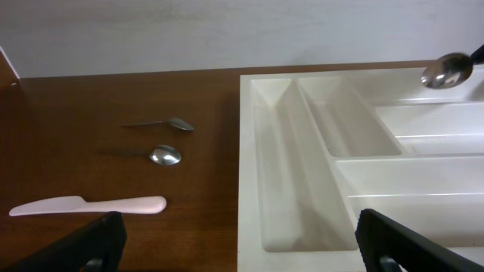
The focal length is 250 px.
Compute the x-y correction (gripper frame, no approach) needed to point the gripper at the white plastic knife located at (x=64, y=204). Move 0.20 meters left and 0.12 meters down.
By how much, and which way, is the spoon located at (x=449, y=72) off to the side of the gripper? 0.28 meters right, roughly.
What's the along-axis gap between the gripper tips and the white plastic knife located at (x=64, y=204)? 0.14 meters in the pointing direction.
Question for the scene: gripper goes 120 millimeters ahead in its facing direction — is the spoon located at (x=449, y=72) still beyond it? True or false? true
